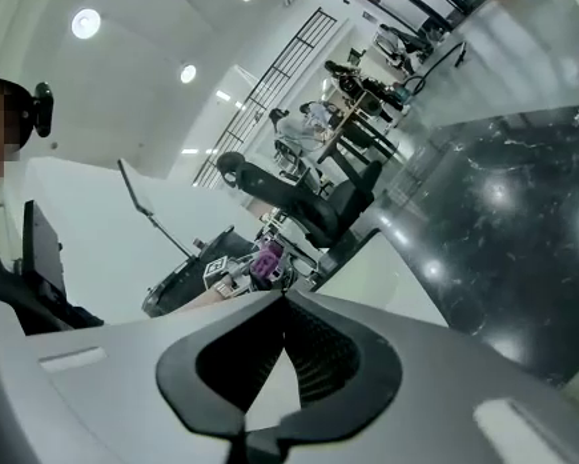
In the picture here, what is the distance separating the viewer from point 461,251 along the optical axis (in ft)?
0.653

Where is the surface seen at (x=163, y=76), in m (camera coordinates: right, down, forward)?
(-3.187, -3.723, 3.550)

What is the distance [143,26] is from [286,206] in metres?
5.104

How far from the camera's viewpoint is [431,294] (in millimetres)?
209

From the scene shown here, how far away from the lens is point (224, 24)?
135.52 inches

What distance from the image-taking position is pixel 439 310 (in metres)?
0.187

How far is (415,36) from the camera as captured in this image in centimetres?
290.1

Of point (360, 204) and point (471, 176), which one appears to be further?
point (360, 204)

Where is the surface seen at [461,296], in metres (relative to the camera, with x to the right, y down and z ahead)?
(0.172, 0.072, 0.171)

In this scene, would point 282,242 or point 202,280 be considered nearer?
point 282,242

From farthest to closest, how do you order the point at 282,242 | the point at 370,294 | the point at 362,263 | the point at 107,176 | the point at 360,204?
the point at 107,176
the point at 360,204
the point at 282,242
the point at 362,263
the point at 370,294

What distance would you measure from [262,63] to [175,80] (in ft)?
8.638

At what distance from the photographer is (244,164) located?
2.941ft

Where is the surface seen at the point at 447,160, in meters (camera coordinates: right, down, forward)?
(0.297, -0.120, 0.305)

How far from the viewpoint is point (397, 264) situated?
0.312m

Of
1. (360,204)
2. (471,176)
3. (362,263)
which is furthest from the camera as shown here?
(360,204)

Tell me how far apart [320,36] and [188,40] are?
11.897ft

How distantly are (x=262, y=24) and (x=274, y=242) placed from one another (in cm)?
712.9

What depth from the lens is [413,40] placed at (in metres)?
2.961

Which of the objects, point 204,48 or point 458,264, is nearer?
point 458,264

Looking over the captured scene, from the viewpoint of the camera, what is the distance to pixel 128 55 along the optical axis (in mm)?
2518

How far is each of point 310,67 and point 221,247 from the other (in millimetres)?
5478

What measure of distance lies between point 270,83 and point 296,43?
1424 millimetres
